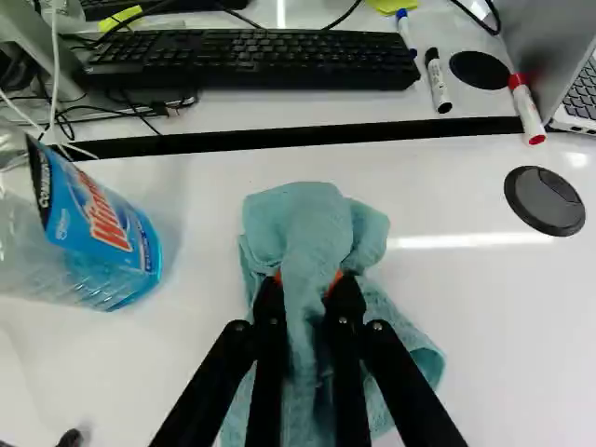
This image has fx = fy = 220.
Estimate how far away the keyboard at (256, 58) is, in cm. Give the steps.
Physical size ≈ 42.5 cm
Edge pixels: (90, 57), (413, 60)
Size in pixels = √((413 - 90)² + (60 - 57)²) = 323 px
Depth = focal length · physical size / size in pixels = 220 · 42.5 / 323 = 28.9 cm
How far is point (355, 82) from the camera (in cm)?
29.1
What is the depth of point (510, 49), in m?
0.333
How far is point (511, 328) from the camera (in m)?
0.192
